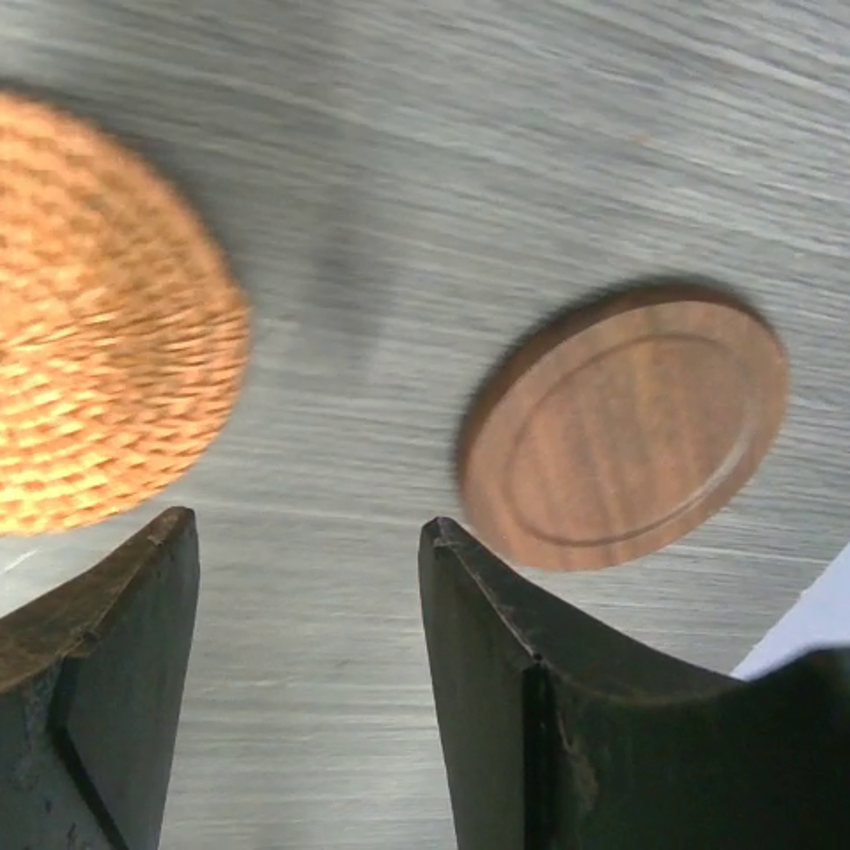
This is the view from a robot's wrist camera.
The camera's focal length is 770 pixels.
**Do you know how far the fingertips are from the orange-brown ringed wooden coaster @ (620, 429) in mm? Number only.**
94

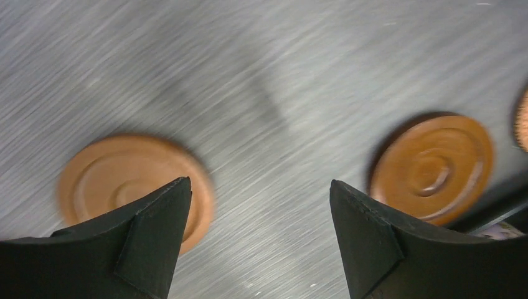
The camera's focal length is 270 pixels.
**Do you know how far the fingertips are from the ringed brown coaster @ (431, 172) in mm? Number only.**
167

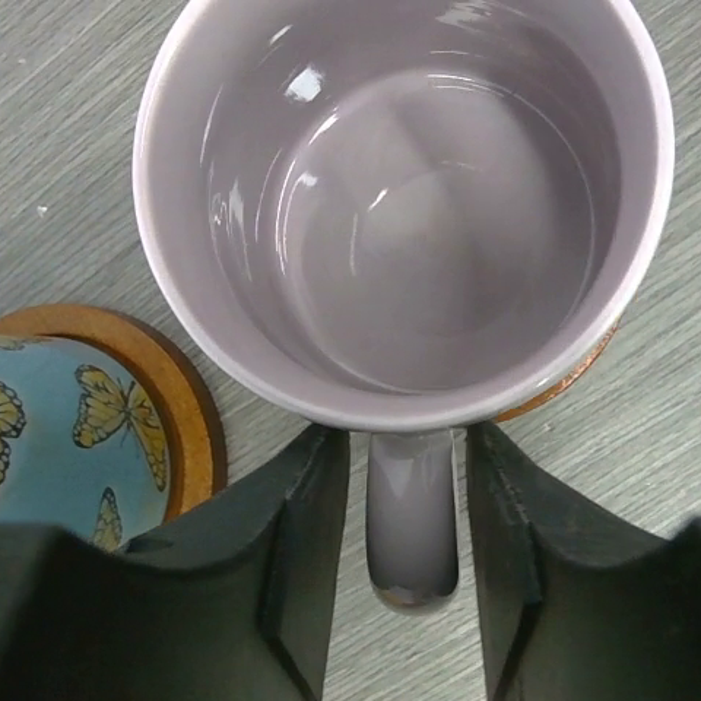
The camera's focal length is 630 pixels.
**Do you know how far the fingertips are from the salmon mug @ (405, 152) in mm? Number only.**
63

